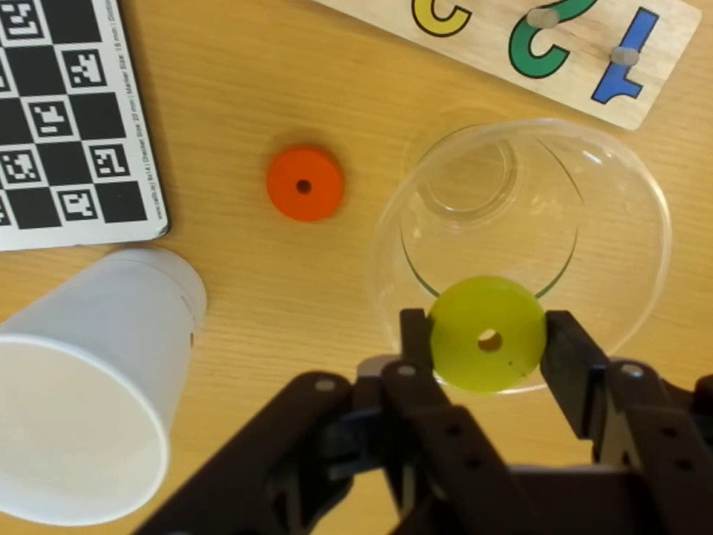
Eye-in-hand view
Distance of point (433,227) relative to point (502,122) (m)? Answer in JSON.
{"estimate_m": 0.062}
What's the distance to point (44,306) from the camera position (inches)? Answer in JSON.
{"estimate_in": 8.5}
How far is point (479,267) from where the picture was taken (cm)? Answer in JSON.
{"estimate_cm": 29.1}
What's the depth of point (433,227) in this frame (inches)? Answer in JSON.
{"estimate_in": 11.0}
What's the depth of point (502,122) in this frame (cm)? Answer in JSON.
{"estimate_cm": 25.1}
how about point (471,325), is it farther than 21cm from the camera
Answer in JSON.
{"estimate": false}
